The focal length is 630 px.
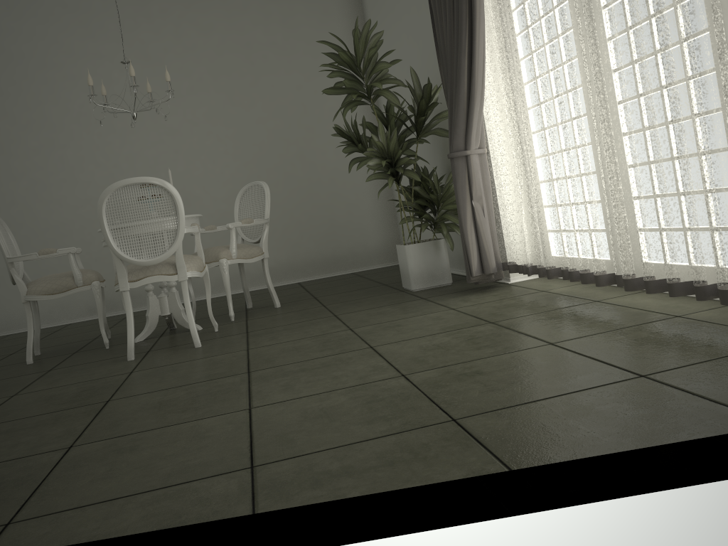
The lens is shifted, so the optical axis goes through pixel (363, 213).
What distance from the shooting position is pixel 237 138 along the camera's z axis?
702cm

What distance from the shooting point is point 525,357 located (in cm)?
236

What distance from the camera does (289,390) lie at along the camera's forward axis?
245cm

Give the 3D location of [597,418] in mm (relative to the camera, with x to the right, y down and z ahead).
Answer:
(616, 540, 1656)

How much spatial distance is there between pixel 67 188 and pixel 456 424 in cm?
602

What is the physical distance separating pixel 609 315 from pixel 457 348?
2.45 ft

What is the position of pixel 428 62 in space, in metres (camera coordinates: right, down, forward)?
(0.55, -1.29, 5.36)

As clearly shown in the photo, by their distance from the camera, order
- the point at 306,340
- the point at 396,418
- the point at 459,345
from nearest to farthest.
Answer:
the point at 396,418
the point at 459,345
the point at 306,340

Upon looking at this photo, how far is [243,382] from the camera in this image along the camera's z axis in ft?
8.85

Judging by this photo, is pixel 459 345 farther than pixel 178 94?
No

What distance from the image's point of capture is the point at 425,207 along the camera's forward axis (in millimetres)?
5147

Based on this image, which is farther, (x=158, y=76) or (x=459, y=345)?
(x=158, y=76)

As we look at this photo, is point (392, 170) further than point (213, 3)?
No

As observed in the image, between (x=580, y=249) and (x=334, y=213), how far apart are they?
167 inches

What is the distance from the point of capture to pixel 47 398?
3.03 m

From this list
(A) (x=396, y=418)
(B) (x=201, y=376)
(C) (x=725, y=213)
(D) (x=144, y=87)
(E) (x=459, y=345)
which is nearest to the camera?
(A) (x=396, y=418)

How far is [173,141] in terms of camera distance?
689cm

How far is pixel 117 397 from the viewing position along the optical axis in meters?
2.80

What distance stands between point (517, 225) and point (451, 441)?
2451 millimetres

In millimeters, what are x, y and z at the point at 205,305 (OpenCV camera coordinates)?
(-1575, 908, 6220)

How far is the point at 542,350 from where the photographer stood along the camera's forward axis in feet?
7.99

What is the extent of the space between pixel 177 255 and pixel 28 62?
13.7ft

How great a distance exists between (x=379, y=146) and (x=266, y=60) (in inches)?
119
